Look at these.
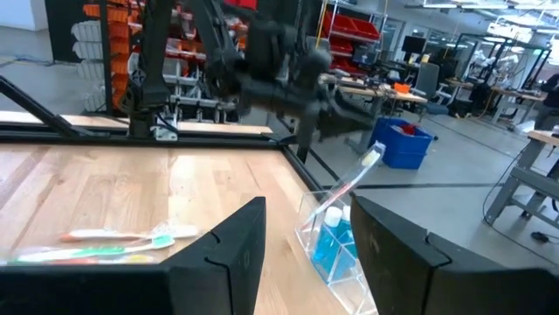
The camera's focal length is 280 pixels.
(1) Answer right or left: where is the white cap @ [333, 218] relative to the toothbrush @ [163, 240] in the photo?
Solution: Right.
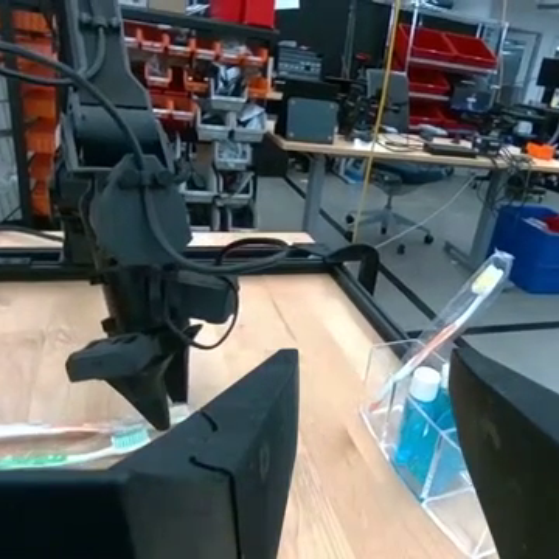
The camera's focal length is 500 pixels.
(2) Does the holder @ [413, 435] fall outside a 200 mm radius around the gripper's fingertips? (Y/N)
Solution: Y.
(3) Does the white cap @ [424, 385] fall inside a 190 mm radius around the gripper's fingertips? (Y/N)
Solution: N.
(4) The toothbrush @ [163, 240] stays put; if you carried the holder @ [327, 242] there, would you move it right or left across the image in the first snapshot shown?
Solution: Left.
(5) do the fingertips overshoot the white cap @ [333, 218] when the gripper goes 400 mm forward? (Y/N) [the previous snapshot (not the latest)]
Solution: Y.
